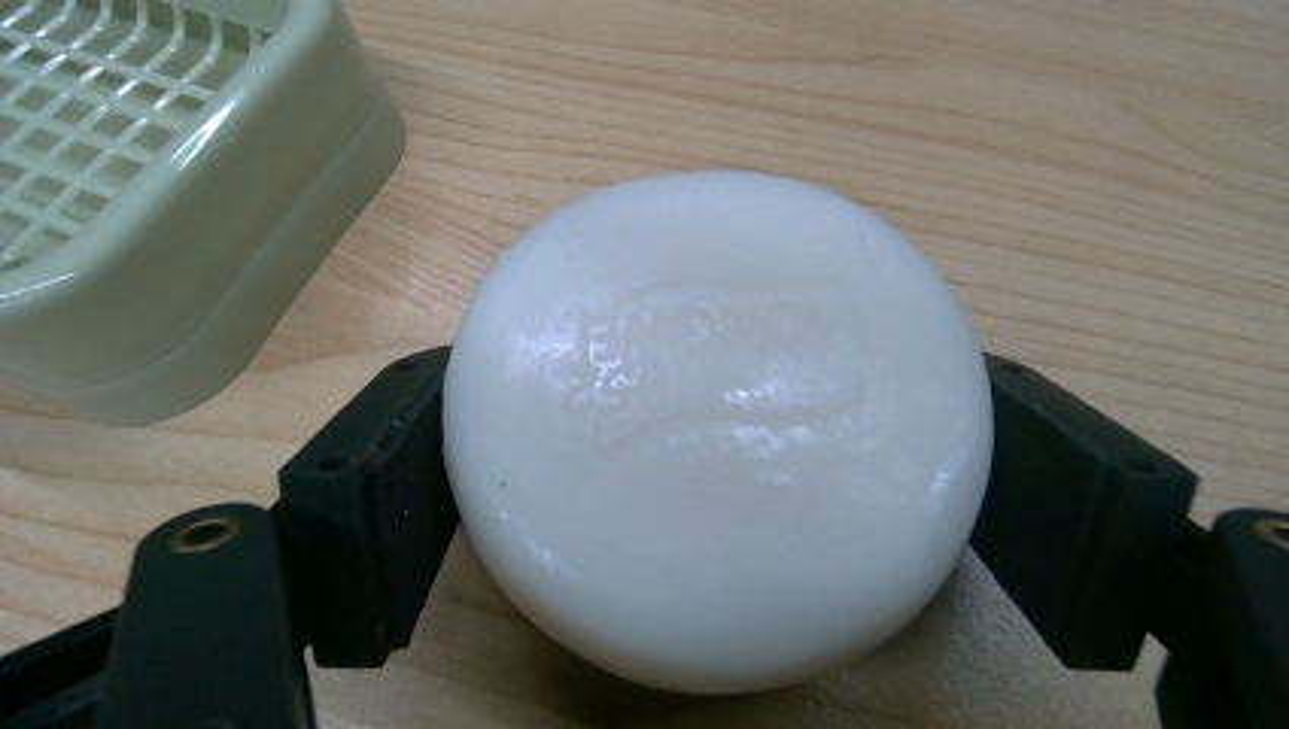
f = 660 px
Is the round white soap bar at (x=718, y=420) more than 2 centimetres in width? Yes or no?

Yes

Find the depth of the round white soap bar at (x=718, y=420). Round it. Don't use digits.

Seven centimetres

